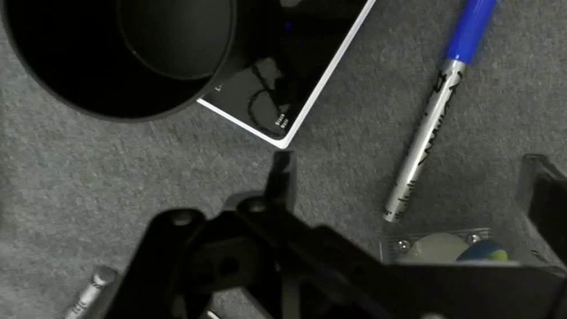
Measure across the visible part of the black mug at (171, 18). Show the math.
True size ≈ 13.7 cm
Edge pixels: (3, 18), (275, 18)
Size in the image = 275 − 3 = 272 px
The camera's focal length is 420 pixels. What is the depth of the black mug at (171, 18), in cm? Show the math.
Distance from the camera = focal length × true size ÷ size in the image = 420 × 13.7 ÷ 272 = 21.2 cm
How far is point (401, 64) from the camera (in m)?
0.278
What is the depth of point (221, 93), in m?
0.264
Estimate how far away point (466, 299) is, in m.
0.084
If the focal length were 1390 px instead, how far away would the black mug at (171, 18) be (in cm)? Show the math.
Distance from the camera = focal length × true size ÷ size in the image = 1390 × 13.7 ÷ 272 = 70.0 cm
